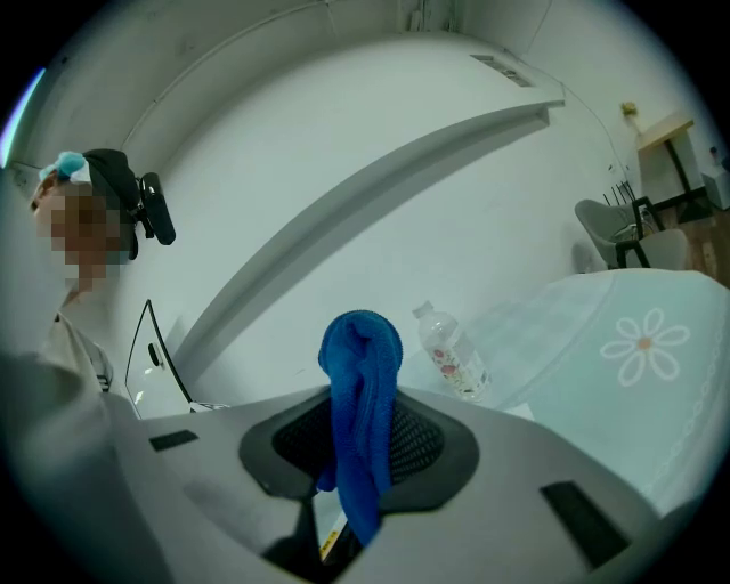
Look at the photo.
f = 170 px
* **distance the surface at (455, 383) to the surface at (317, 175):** 80.6 cm
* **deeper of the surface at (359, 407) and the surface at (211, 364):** the surface at (211, 364)
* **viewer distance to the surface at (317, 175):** 58.7 cm
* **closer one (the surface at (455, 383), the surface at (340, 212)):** the surface at (455, 383)
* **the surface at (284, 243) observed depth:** 67.8 cm
